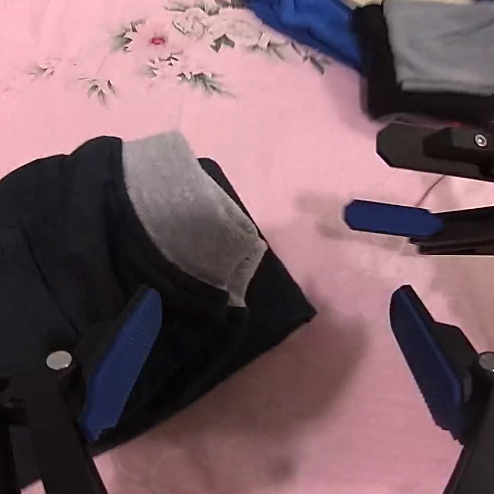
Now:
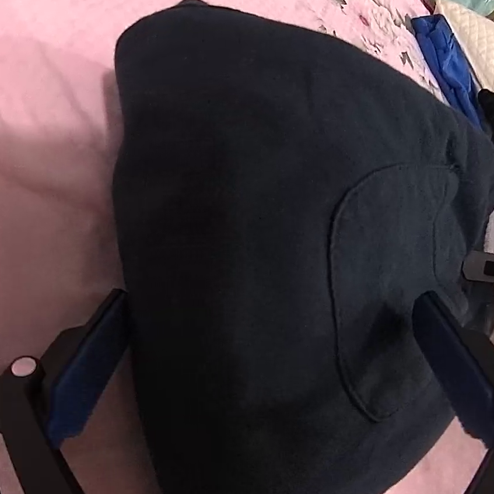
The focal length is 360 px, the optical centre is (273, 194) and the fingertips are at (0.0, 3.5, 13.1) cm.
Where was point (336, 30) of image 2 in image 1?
[111, 78]
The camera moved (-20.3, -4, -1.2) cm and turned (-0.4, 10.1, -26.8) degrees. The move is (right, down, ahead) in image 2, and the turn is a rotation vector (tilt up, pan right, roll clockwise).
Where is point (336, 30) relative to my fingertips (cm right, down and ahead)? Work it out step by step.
Same point in image 1: (111, 78)
Lens distortion: too large to triangulate
Depth ≈ 31.0 cm
Right of the camera ≈ 5.9 cm
Down from the camera ≈ -15.5 cm
From the fingertips = (right, down, depth) - fingertips = (5.9, -15.5, 31.0) - (0.0, 3.5, 13.1) = (5.9, -19.0, 17.9) cm
Would closing now pinch that exact spot? no
